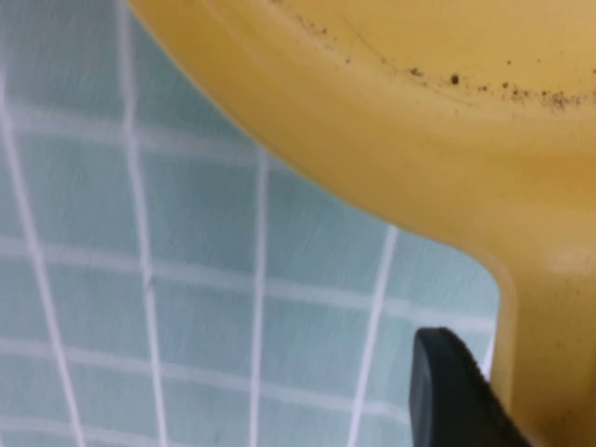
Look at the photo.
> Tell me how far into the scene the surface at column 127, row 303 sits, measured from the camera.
20.7 cm
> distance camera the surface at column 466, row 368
9.3 cm
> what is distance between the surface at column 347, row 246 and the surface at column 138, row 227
7.0 cm
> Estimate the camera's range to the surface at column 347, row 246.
17.6 cm
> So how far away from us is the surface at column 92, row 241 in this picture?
19.4 cm
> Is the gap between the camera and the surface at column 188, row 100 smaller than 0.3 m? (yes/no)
Yes
